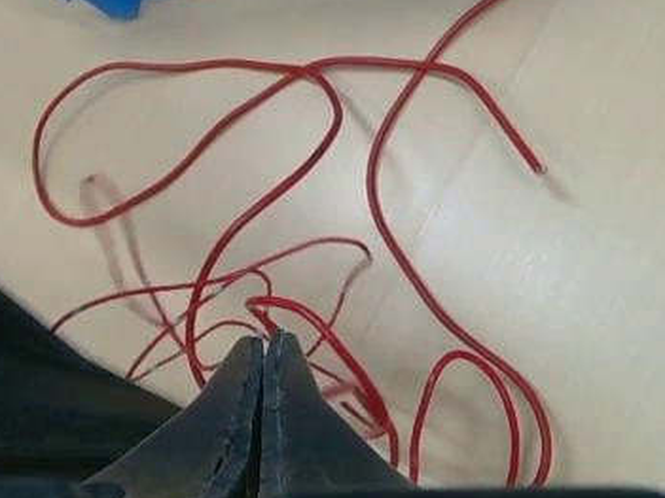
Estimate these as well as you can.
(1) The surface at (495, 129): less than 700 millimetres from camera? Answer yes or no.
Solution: Yes
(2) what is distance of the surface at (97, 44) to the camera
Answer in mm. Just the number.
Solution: 371
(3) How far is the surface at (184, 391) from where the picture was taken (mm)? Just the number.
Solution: 311
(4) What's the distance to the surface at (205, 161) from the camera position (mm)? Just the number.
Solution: 329
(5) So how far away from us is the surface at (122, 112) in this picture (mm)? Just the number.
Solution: 355
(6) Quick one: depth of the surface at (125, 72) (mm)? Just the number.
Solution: 360
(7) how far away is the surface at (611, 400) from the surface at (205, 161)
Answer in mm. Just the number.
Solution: 190
